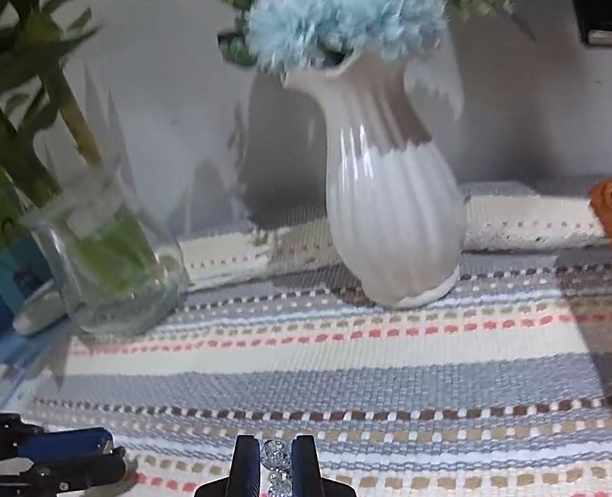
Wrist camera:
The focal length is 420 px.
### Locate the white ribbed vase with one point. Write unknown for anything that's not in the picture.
(389, 214)

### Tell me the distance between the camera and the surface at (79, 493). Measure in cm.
21.5 centimeters.

